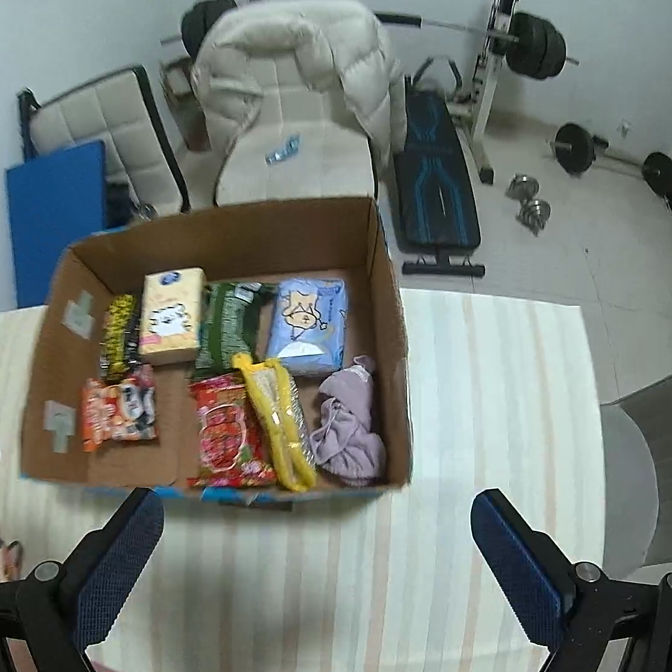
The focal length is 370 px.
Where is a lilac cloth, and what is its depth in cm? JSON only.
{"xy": [347, 447], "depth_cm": 28.6}
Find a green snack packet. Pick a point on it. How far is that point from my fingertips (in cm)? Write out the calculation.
Where the fingertips would meet: at (319, 487), depth ≈ 12.9 cm
Green snack packet: at (233, 308), depth ≈ 32.9 cm
Forward = object depth - fingertip depth = 32.9 - 12.9 = 20.0 cm
Right of the fingertips ≈ -7.7 cm
Down from the fingertips ≈ -10.6 cm
Distance = sqrt(forward^2 + right^2 + down^2) = sqrt(20.0^2 + (-7.7)^2 + (-10.6)^2) = 23.9 cm
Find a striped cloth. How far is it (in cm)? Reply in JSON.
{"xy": [326, 608], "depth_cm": 29.3}
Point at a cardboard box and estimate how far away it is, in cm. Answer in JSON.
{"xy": [320, 237], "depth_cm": 34.2}
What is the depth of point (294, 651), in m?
0.280
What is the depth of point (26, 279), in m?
0.690
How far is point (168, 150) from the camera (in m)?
0.723
